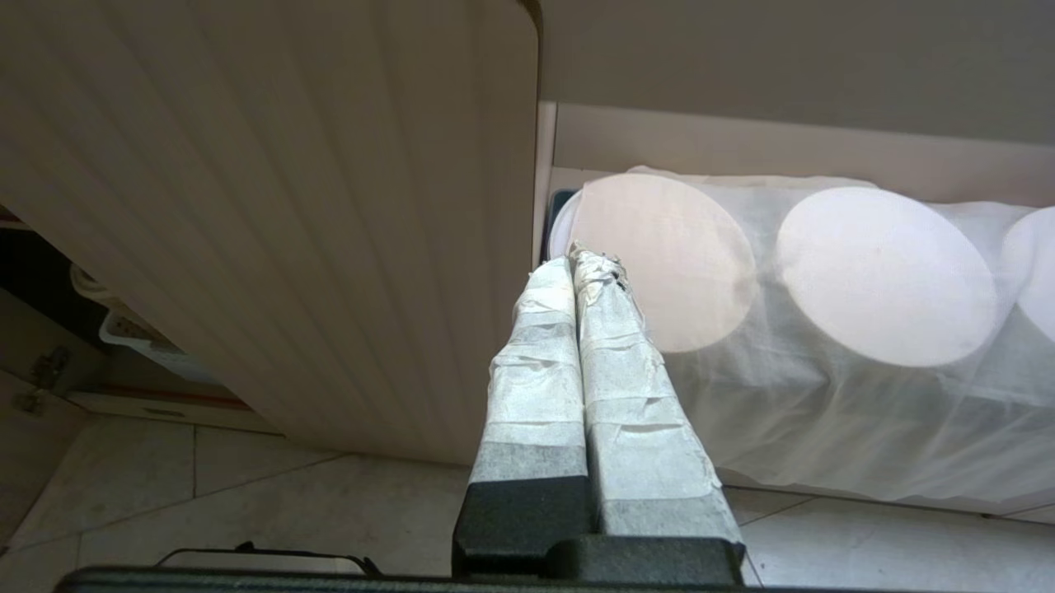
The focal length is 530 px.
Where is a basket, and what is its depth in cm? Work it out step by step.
Position in the image: (119, 332)
Endpoints: (103, 323), (212, 383)
Size in the image = √((212 − 103)² + (383 − 323)²) = 124 px
Physical size ≈ 19.4 cm
Depth = focal length × physical size ÷ size in the image = 530 × 19.4 ÷ 124 = 82.9 cm
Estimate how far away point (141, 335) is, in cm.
81.0
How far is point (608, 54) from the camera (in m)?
0.24
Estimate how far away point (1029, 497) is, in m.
0.76
